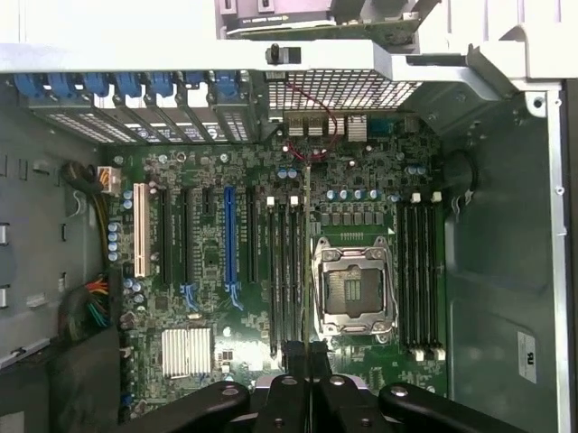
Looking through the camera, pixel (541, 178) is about 20.7 centimetres away.
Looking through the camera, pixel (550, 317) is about 20.3 centimetres away.
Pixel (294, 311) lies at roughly 33.7 centimetres from the camera.
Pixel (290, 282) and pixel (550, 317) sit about 20.1 centimetres from each other.
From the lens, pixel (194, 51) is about 19.1 centimetres away.
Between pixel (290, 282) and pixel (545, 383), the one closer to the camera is pixel (545, 383).
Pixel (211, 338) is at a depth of 33.5 centimetres.
